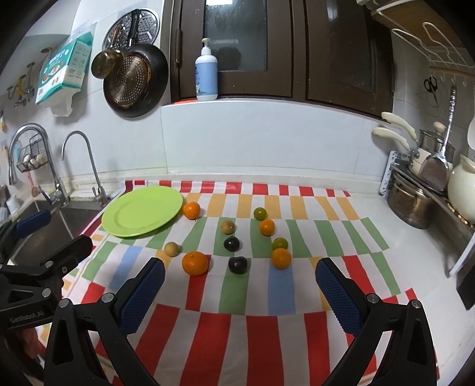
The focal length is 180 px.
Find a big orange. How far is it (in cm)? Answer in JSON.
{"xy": [194, 263], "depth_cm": 25.8}
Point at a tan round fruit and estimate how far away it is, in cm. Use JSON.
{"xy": [172, 248], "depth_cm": 29.4}
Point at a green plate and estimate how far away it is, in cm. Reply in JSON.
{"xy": [130, 220], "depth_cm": 38.0}
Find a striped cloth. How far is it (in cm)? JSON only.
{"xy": [261, 300], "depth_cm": 23.3}
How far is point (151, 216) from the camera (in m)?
0.393
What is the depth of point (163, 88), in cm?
37.8
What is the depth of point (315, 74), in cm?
40.5
